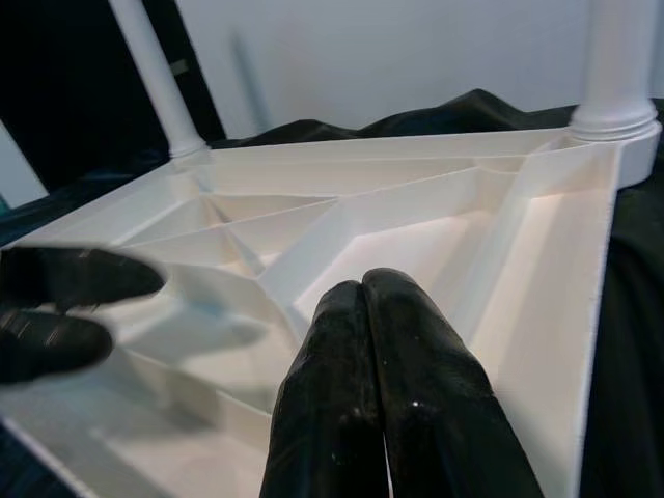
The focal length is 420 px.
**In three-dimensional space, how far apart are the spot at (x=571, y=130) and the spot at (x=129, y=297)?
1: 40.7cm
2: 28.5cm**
2

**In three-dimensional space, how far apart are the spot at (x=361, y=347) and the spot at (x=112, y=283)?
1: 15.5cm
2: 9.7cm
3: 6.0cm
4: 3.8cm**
1

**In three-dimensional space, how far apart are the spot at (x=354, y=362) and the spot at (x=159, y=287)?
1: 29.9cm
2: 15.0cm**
2

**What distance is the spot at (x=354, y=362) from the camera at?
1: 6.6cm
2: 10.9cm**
1

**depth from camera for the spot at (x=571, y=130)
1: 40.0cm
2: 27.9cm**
2

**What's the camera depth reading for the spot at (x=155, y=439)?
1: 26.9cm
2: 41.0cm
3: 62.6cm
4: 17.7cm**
4

